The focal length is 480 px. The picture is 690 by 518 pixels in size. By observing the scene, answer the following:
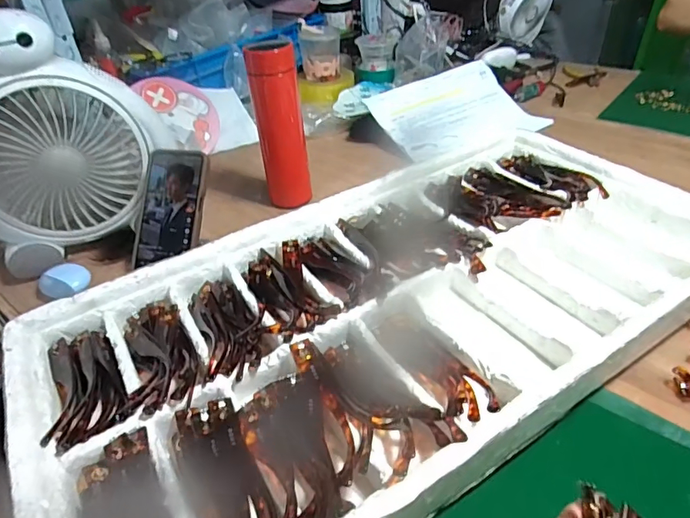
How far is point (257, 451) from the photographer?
36.5 centimetres

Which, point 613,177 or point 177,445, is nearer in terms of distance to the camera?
point 177,445

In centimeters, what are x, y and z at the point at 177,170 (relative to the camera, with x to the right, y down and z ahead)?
(-20.8, -11.0, 59.8)

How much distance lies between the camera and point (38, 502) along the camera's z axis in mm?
332

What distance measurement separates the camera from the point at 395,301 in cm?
48.3

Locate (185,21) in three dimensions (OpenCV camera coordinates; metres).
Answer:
(-0.323, -0.478, 0.971)

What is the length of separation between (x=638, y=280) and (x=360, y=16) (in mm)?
1004

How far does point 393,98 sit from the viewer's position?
902 millimetres

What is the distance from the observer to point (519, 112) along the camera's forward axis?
91.1 cm

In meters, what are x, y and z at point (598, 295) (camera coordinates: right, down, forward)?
(0.259, 0.037, 0.490)

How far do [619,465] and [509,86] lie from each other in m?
0.835

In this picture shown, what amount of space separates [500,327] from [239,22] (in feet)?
2.823

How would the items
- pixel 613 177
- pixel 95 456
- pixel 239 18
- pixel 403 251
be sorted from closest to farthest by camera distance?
pixel 95 456 → pixel 403 251 → pixel 613 177 → pixel 239 18

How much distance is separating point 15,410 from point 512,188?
0.597 m

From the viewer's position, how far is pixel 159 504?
1.133 ft

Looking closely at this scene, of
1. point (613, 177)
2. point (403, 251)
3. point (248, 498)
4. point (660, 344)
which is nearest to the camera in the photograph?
point (248, 498)

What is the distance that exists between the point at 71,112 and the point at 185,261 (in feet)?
0.790

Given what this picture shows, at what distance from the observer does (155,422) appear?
38.7 cm

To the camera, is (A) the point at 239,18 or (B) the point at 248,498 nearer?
(B) the point at 248,498

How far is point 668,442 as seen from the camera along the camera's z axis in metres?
0.387

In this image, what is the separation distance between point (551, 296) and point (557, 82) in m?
0.724

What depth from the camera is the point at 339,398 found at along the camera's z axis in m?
0.397

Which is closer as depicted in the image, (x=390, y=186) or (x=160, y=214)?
(x=160, y=214)
